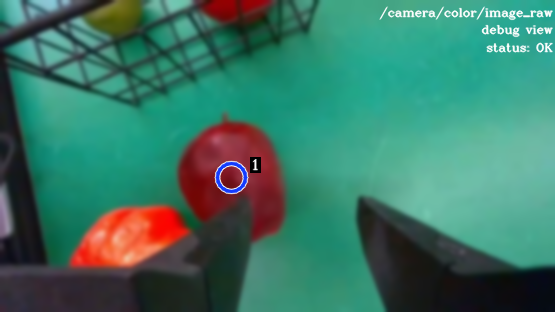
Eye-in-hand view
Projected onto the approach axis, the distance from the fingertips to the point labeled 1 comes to 47 mm.
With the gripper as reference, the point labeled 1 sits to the left.
